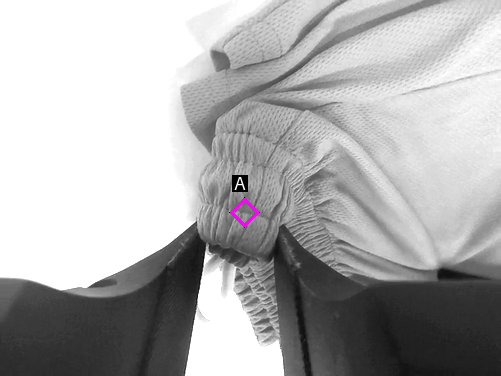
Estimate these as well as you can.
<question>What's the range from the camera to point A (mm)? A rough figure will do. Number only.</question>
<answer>129</answer>
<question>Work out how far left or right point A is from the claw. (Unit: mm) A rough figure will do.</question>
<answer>3 to the right</answer>
